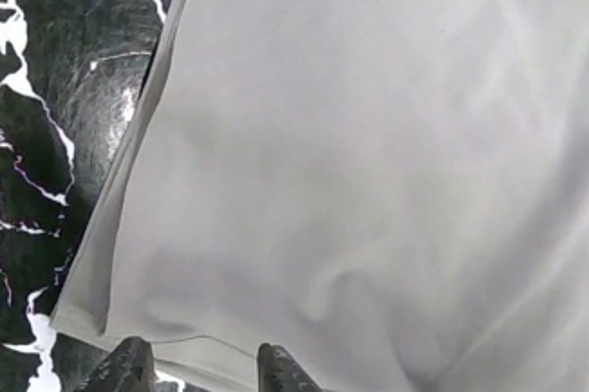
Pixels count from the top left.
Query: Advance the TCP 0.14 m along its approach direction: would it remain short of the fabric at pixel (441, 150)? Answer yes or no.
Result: no
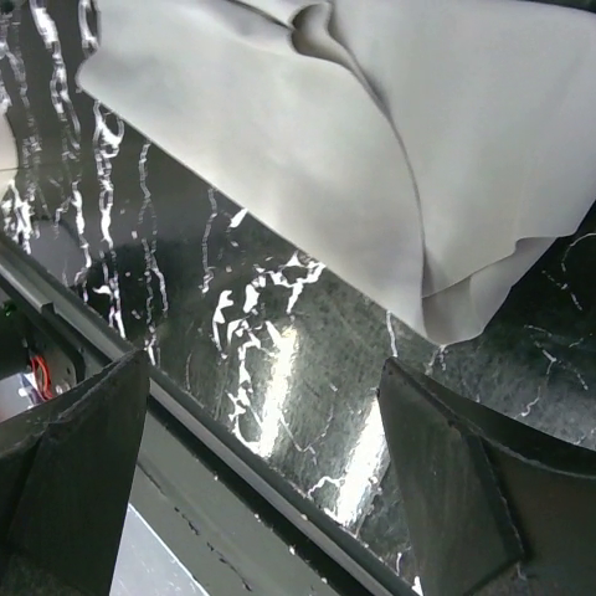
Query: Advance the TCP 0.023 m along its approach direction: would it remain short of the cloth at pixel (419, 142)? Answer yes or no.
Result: yes
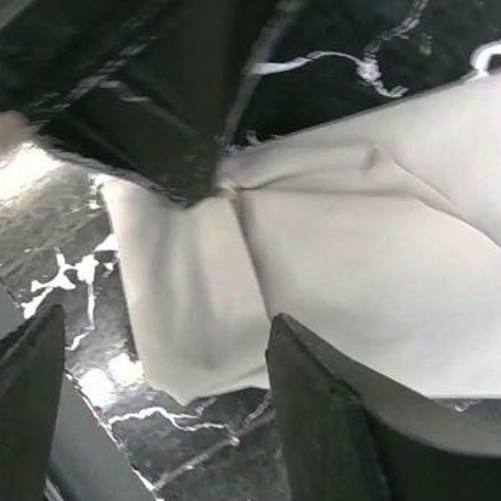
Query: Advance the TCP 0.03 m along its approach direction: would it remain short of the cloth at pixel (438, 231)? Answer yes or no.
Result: yes
